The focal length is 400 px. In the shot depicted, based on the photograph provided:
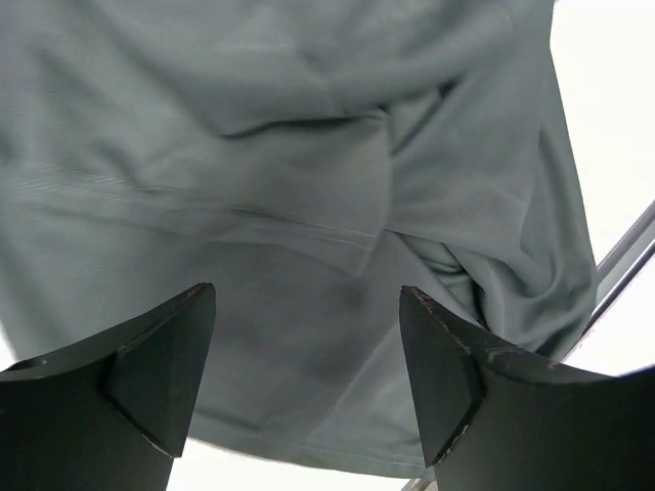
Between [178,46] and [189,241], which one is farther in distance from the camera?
[189,241]

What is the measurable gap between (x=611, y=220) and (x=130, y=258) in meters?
0.291

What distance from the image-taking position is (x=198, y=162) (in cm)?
17.4

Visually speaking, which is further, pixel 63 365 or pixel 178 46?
pixel 178 46

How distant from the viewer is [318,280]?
8.19 inches

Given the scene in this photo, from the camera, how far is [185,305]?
0.121 meters

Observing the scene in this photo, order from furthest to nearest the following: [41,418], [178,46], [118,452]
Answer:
[178,46], [118,452], [41,418]

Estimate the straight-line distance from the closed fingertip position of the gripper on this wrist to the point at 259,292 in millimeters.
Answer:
56

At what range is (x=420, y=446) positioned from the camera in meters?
0.260

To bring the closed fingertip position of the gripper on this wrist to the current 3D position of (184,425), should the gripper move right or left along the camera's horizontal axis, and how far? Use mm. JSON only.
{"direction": "left", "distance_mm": 35}

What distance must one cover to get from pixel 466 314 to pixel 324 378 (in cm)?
9.1

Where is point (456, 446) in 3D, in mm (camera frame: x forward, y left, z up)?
(86, -30, -42)

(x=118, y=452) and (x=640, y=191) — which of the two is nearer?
(x=118, y=452)

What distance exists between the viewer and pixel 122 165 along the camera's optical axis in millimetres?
164

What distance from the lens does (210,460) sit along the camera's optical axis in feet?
0.708

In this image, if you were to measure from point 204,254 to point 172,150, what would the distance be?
48 millimetres

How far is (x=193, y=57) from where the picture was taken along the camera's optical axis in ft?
0.533

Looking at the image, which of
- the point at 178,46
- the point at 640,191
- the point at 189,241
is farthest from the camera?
the point at 640,191

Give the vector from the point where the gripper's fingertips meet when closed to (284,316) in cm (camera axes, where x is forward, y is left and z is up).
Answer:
(5.8, 1.3, -1.8)

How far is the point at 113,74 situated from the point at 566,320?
279 millimetres

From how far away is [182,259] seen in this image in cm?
18.3

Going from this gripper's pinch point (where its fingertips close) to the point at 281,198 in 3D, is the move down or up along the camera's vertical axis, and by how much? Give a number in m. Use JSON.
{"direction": "up", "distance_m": 0.041}

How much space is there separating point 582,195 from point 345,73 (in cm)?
16.8

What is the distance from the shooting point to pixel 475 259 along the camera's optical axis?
22.3 centimetres

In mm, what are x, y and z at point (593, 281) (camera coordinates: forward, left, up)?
(251, -173, -21)

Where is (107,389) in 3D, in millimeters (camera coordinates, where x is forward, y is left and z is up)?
(78, 41, -27)

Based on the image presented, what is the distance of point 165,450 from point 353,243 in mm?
131
